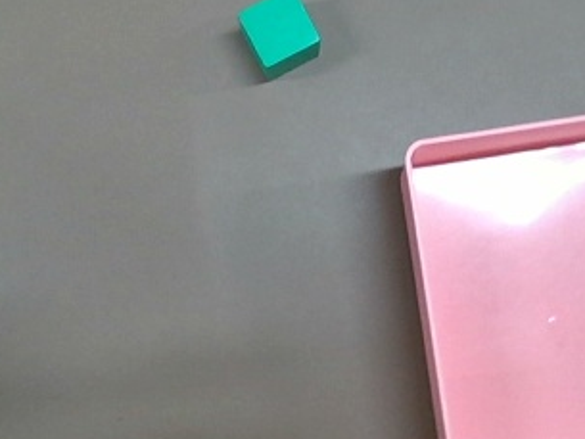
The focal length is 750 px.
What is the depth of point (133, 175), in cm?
63.4
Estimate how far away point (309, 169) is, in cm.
63.4
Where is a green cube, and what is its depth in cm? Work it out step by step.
Position in the image: (279, 27)
Opposite edges: (264, 0), (297, 65)
Size in the image = √((297 - 264)² + (65 - 0)²) = 73 px
True size ≈ 5.6 cm
Distance = focal length · true size / size in the image = 750 · 5.6 / 73 = 57.5 cm
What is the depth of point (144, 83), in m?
0.629
